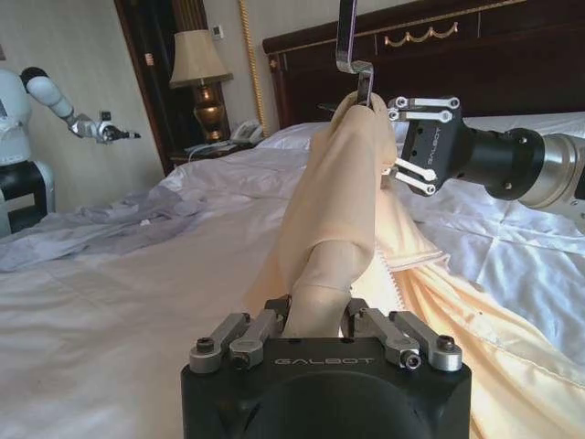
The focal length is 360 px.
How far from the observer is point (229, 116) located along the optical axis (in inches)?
109.00

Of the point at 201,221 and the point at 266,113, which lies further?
the point at 266,113

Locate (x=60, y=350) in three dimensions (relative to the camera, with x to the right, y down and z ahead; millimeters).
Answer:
(-392, 212, 599)

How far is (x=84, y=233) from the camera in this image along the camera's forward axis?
1027 millimetres

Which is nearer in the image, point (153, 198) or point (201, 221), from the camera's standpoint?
point (201, 221)

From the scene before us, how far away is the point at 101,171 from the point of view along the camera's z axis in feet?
10.76

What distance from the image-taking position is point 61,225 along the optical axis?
1.08 m

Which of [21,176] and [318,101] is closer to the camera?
[21,176]

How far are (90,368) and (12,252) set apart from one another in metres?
0.64

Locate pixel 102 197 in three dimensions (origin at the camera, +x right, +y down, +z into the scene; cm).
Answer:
(-177.1, -25.5, 331.7)

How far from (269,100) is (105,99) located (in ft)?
5.60

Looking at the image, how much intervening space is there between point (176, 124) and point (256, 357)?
3.82 m

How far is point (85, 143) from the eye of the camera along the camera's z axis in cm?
313.3

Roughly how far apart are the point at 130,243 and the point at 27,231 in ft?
1.08

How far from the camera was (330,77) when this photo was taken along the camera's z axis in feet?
6.72

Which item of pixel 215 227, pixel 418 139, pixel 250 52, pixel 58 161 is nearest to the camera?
pixel 418 139

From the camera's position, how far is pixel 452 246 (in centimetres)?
73.0

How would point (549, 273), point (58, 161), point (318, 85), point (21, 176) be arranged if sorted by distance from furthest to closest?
point (58, 161)
point (318, 85)
point (21, 176)
point (549, 273)

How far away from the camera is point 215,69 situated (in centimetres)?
235.5

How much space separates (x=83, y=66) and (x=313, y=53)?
2.17 metres

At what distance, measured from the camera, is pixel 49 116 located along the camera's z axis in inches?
114.58

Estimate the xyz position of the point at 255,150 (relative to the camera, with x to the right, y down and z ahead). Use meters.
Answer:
(-0.188, -0.361, 1.758)

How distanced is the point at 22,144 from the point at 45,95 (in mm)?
238
